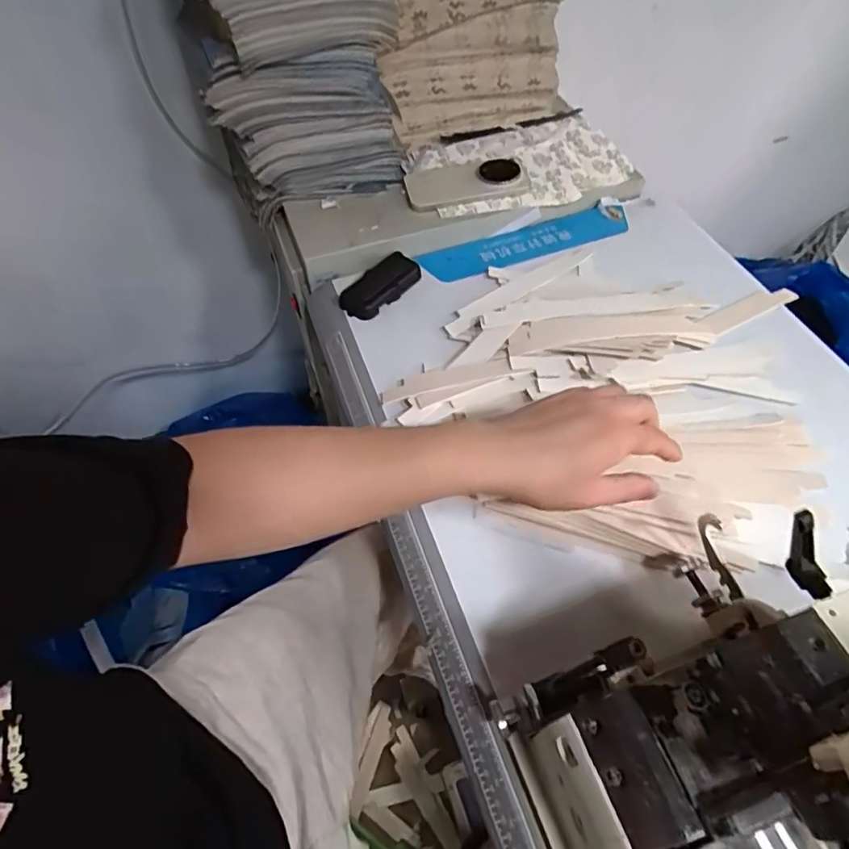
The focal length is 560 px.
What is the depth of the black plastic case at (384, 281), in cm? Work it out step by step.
Edge pixels: (346, 314), (416, 261)
True span: about 10.8 cm
Span in pixels = sqrt((416 - 346)^2 + (314 - 261)^2) = 88 px
Distance from the camera = focal length * true span / span in pixels = 560 * 10.8 / 88 = 68.7 cm
